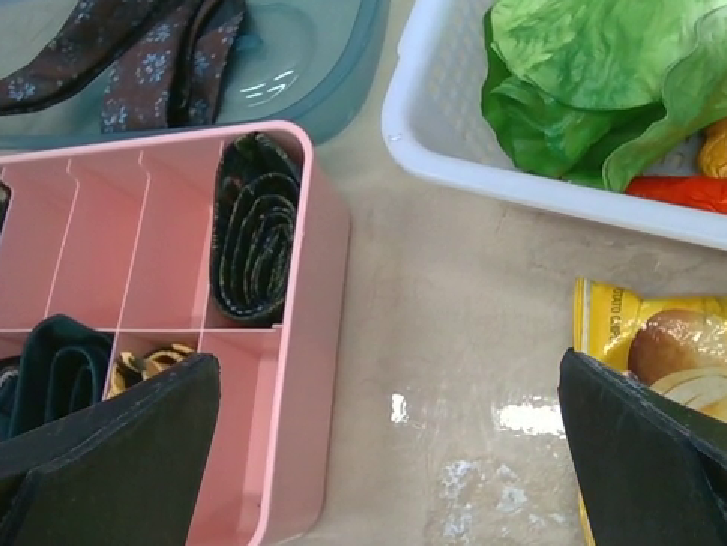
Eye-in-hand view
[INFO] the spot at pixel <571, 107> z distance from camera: 0.268 m
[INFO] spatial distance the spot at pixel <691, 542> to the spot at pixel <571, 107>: 0.225 m
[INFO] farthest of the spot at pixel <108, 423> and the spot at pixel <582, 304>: The spot at pixel <582, 304>
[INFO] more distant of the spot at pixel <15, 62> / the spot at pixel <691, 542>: The spot at pixel <15, 62>
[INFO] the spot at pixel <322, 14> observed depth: 0.469 m
